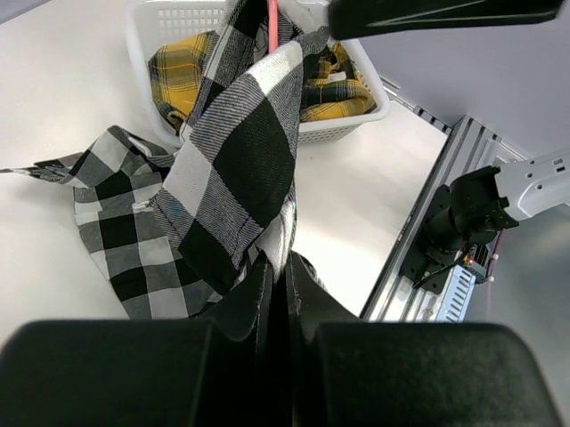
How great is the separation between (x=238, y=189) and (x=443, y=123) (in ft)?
2.419

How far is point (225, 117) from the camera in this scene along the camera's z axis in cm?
11.6

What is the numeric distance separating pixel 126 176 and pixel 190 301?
6.90 inches

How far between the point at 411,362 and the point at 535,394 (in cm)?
1.1

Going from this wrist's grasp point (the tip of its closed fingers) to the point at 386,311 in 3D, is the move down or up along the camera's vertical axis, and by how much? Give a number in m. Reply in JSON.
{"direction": "down", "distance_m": 0.116}

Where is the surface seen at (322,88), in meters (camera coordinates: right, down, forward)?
(0.053, -0.187, 0.504)

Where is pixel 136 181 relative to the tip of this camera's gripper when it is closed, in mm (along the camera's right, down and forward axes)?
(-187, -65, 288)

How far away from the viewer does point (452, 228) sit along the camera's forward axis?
1.649ft

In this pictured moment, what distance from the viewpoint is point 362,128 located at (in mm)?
636

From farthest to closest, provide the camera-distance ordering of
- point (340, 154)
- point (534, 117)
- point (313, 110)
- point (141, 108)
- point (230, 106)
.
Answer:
1. point (534, 117)
2. point (340, 154)
3. point (141, 108)
4. point (313, 110)
5. point (230, 106)

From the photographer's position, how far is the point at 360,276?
1.666ft

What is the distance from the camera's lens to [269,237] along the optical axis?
5.04 inches

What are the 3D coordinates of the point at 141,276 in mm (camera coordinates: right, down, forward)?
(-174, 71, 415)

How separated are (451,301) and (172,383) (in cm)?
56.7

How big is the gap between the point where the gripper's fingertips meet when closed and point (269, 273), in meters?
0.033

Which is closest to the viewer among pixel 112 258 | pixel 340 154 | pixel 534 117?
pixel 112 258

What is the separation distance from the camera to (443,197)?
1.950ft

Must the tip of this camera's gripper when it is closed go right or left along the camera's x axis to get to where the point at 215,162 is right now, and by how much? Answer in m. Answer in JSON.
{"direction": "left", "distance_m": 0.023}

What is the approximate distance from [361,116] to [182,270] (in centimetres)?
32.4

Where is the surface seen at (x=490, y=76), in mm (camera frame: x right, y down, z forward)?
(383, -263, 644)

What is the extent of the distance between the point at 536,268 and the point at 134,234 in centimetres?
65.0

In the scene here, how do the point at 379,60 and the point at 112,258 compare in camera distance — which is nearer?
the point at 112,258

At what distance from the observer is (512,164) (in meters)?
0.427

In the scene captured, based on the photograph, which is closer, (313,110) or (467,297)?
(313,110)

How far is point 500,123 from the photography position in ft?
2.299

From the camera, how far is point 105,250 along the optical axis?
16.71 inches

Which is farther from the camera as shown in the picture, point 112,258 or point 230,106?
point 112,258
